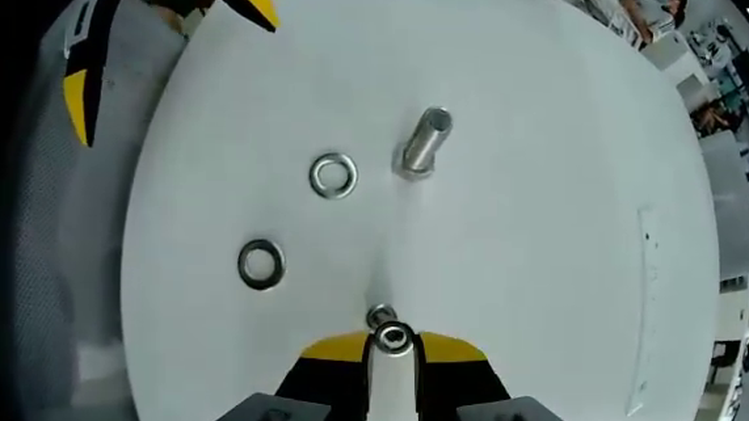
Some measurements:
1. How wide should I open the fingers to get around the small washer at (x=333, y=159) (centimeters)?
3.5
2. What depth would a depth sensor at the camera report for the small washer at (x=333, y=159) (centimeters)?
20.4
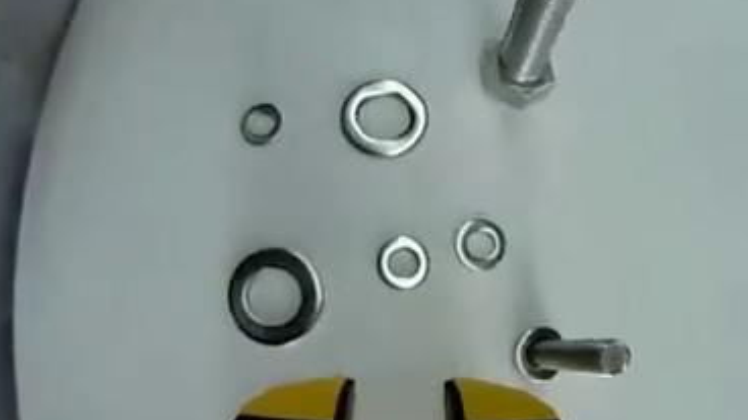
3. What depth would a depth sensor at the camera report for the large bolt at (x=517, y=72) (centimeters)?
16.2
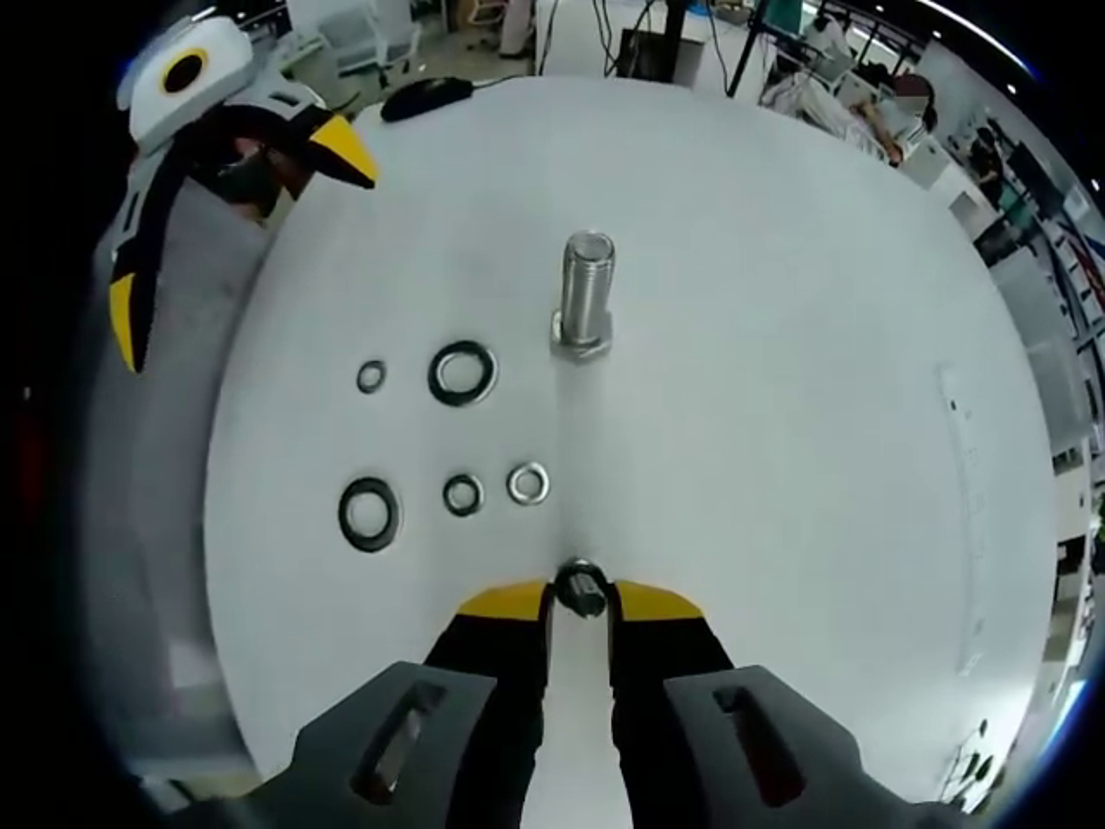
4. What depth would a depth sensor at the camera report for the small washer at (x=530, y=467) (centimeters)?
16.1
